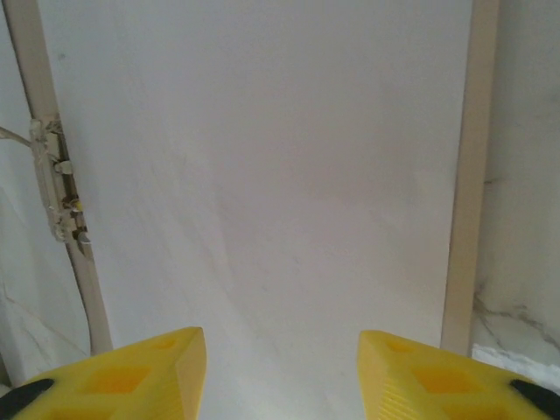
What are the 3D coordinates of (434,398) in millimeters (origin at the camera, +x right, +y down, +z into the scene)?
(27, 32, 59)

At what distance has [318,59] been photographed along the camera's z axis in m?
0.104

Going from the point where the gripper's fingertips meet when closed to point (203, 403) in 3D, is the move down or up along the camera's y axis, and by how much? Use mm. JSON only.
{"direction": "down", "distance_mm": 77}

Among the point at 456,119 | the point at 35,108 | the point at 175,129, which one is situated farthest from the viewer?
the point at 35,108

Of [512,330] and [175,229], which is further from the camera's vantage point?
[175,229]

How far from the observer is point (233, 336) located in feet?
0.545

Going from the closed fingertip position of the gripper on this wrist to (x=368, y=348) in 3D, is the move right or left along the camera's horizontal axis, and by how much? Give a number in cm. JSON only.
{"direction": "right", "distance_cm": 2.1}

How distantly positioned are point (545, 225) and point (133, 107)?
168 mm

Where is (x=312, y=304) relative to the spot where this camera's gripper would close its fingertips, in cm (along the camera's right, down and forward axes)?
(1.2, -0.1, 3.8)

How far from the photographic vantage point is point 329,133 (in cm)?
10.8

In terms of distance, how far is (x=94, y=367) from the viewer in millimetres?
69

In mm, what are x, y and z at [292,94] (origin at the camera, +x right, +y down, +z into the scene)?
(4, -39, 113)

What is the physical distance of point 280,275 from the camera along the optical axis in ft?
0.450

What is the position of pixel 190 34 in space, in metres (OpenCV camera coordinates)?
(-0.035, -0.069, 0.132)

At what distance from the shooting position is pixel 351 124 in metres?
0.104

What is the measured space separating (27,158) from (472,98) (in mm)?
307

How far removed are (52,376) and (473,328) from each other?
10.4cm

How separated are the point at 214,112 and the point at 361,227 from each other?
2.86 inches

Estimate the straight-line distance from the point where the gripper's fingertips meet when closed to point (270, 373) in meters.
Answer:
0.073

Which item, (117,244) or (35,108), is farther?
(35,108)

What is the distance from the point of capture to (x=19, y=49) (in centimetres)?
22.4

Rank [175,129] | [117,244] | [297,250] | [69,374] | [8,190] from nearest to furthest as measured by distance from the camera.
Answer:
[69,374] < [297,250] < [175,129] < [117,244] < [8,190]

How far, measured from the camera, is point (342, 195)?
111 millimetres

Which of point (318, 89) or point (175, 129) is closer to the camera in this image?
point (318, 89)

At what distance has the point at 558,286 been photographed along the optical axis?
0.083 meters

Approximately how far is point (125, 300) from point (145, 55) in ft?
0.506

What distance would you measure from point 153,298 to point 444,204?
171 mm
